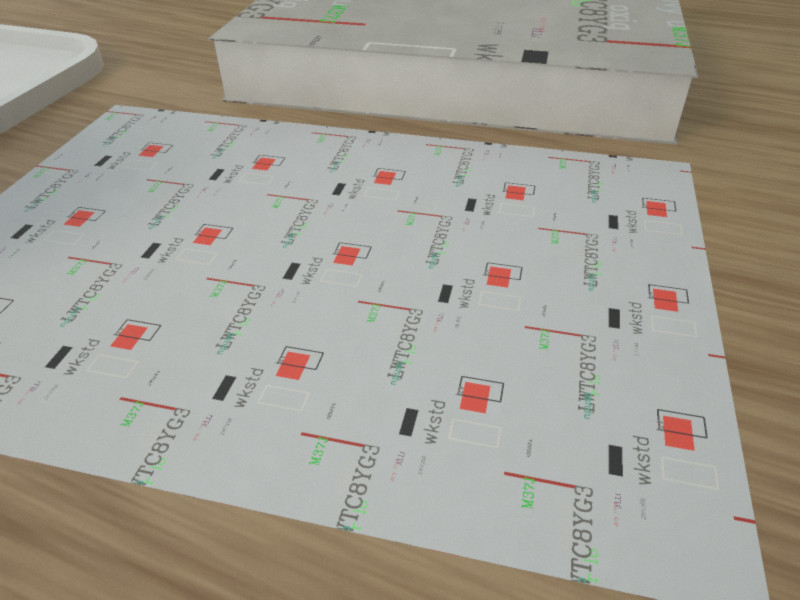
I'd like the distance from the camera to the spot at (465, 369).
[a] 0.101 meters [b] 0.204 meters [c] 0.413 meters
b

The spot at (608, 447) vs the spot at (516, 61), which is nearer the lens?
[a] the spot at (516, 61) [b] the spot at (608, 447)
b

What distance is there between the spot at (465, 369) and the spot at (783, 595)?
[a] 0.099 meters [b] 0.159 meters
a

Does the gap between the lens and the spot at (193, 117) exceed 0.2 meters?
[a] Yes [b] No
a

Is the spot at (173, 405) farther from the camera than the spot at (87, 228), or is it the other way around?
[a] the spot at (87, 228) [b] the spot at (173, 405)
a

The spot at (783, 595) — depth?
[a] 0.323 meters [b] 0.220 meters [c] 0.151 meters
c

